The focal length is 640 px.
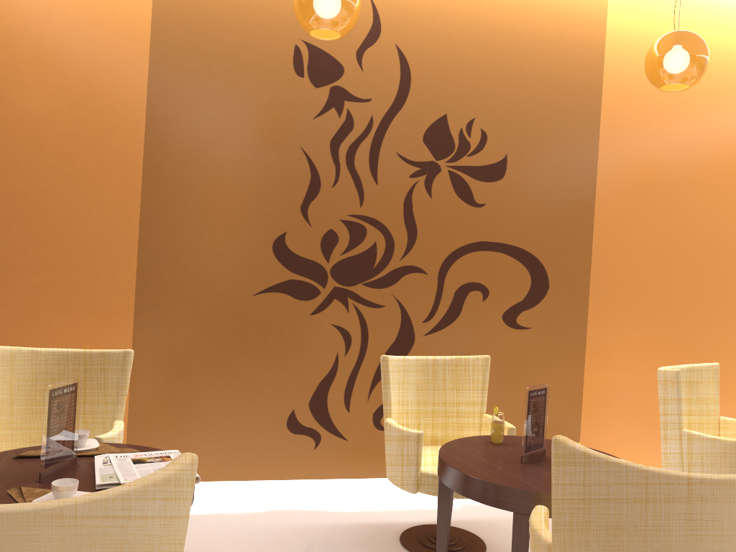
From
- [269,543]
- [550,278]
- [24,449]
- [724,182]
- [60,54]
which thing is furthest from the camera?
[724,182]

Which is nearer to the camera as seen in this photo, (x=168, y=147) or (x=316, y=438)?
(x=168, y=147)

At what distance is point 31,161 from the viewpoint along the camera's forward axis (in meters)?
3.71

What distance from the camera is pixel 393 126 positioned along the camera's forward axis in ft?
13.9

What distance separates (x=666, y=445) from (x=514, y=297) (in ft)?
4.35

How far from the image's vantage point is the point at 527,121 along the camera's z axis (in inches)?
176

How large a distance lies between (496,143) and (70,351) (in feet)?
9.74

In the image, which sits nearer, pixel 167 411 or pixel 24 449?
pixel 24 449

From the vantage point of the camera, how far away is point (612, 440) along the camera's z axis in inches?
184

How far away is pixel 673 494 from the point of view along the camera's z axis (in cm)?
171

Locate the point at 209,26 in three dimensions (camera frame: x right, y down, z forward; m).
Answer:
(-0.98, -1.54, 3.93)

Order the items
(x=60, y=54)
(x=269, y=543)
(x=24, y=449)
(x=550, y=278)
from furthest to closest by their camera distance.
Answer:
(x=550, y=278) > (x=60, y=54) > (x=269, y=543) > (x=24, y=449)

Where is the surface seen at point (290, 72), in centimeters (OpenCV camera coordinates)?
(-50, -129, 406)

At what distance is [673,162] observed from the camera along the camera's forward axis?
4756 mm

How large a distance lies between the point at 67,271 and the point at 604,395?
12.2 ft

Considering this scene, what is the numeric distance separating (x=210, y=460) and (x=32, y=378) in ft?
4.08

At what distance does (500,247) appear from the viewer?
4.44 m

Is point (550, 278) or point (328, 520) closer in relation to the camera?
point (328, 520)

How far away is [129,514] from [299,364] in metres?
2.78

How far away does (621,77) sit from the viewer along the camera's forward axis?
4635 millimetres

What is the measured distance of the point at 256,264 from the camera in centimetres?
404

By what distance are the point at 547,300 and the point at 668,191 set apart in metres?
1.27

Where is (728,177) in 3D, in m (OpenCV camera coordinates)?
(2.76, -0.76, 4.88)
